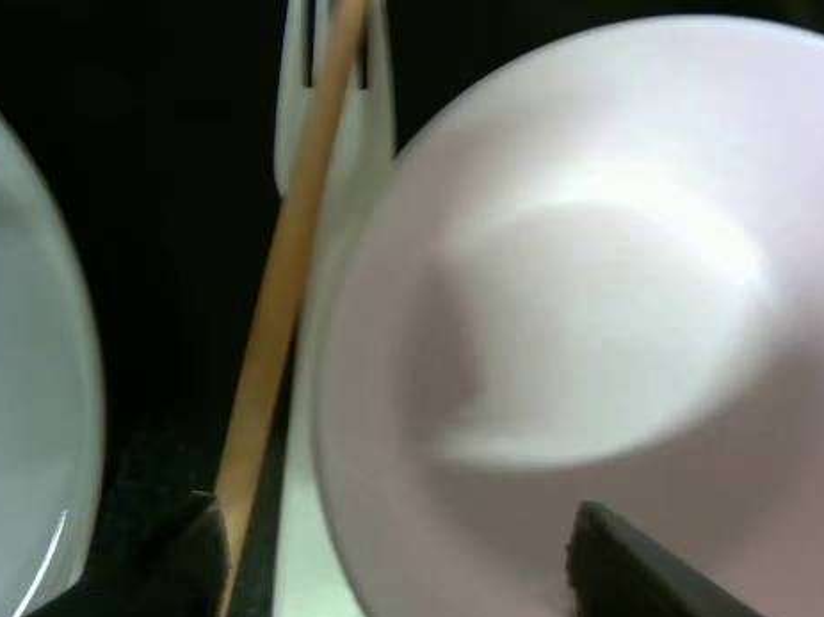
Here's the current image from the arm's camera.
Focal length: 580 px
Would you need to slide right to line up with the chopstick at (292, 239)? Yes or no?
No
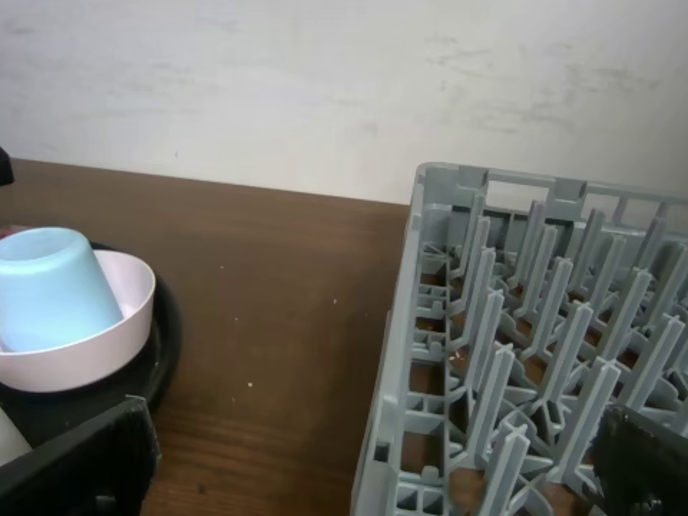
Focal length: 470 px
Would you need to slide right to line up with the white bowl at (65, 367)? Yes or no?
No
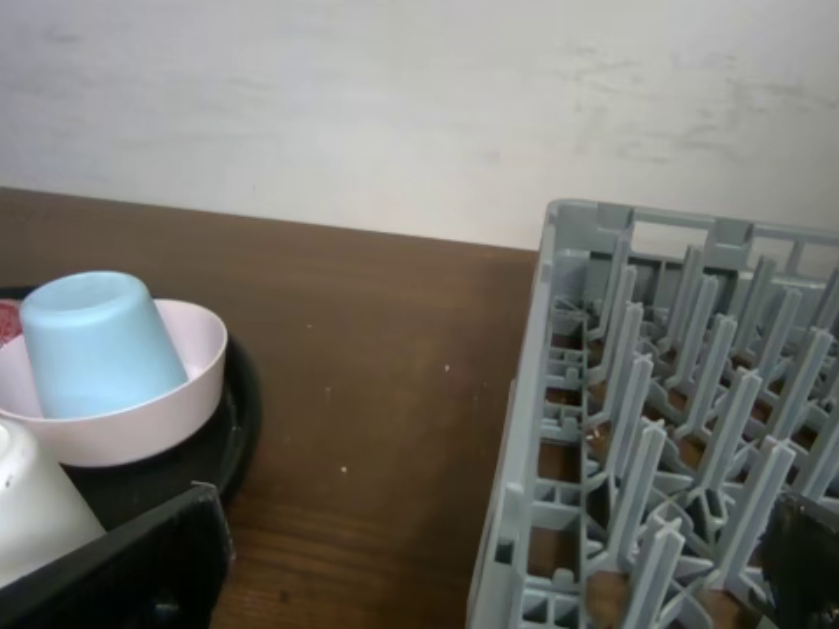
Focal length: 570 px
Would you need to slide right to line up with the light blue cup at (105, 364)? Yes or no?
No
